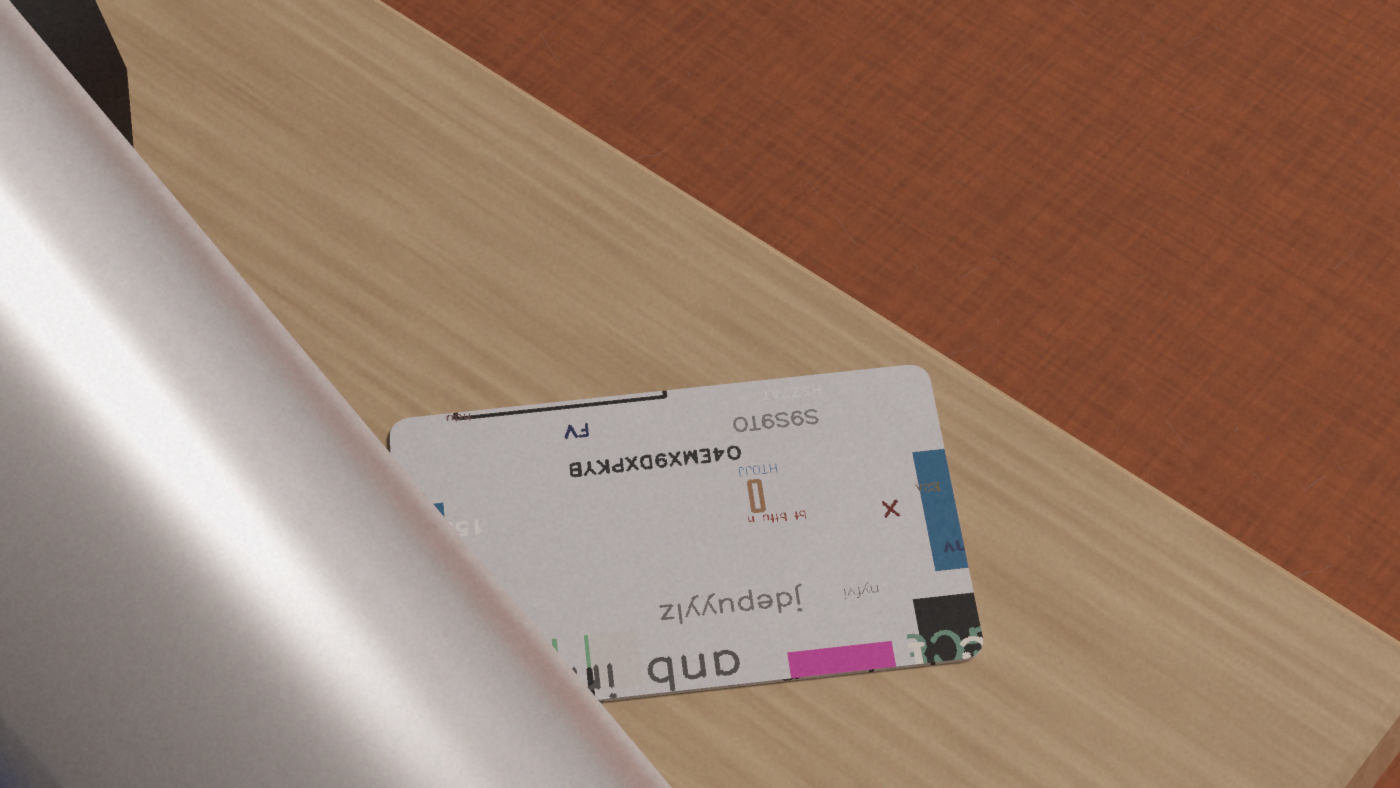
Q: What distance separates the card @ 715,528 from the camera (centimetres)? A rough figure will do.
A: 40 centimeters
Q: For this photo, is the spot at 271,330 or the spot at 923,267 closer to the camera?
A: The spot at 271,330
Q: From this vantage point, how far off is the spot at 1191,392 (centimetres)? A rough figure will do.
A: 146 centimeters
